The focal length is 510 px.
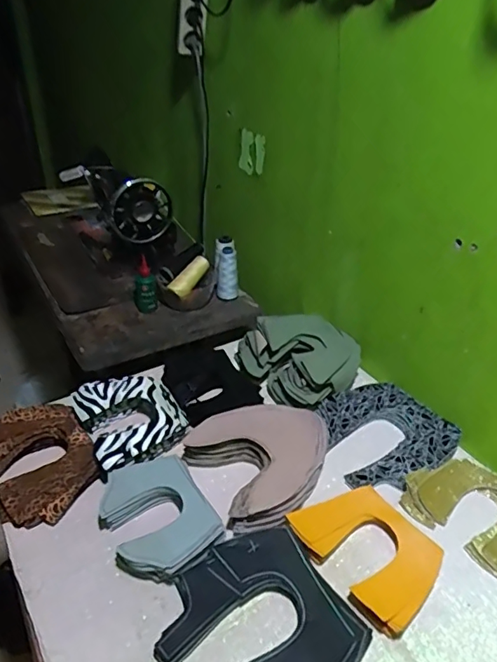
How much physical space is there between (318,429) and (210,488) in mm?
171

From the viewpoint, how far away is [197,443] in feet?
2.26

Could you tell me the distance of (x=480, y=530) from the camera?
2.093ft

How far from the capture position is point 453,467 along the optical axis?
0.70 meters

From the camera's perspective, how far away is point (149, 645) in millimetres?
523

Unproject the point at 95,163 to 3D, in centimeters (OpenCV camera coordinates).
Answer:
(-35.2, -38.6, 117.7)

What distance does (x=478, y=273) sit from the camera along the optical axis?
656mm

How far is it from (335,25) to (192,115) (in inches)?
17.47

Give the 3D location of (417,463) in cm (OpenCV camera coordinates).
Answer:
(23.4, 18.3, 70.5)

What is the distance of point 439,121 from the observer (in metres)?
0.62

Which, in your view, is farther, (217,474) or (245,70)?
(245,70)

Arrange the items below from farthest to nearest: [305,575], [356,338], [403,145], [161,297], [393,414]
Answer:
[161,297] > [356,338] > [393,414] > [403,145] > [305,575]

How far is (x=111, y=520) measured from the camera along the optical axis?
62.7cm

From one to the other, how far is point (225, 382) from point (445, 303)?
1.198ft

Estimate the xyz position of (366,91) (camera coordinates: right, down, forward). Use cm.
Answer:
(16.2, -33.1, 70.4)

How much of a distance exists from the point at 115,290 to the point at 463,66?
0.74 meters

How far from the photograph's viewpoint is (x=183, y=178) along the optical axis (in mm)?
1188

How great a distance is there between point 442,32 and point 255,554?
0.64 metres

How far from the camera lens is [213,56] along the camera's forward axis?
96.9 centimetres

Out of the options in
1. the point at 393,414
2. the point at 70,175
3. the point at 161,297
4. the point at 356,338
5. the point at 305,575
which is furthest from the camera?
the point at 70,175

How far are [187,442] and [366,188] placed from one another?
1.487 feet

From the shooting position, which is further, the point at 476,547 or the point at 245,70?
the point at 245,70
